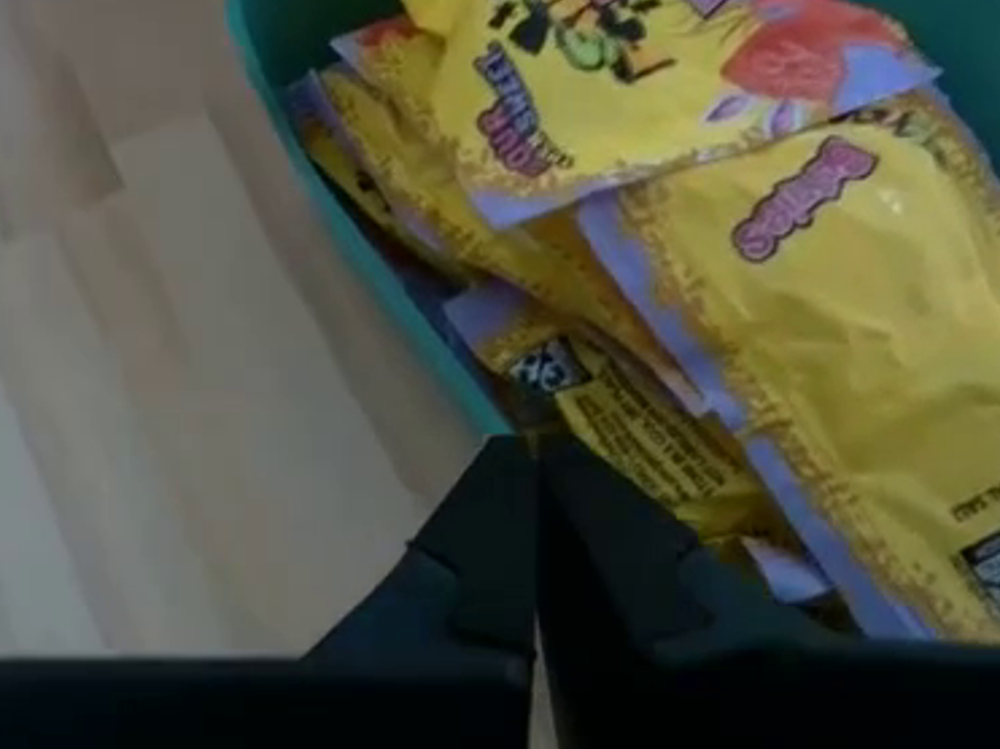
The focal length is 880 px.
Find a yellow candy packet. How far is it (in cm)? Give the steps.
Pixel: (672, 451)
Edges: (471, 290), (800, 553)
Apparent size = sqrt((800 - 471)^2 + (553 - 290)^2) = 421 px
True size: about 6.3 cm
Depth = focal length * true size / apparent size = 880 * 6.3 / 421 = 13.2 cm
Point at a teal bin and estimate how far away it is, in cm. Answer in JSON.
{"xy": [990, 28], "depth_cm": 14.2}
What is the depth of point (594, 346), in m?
0.135
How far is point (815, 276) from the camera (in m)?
0.115
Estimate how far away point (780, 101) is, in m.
0.122
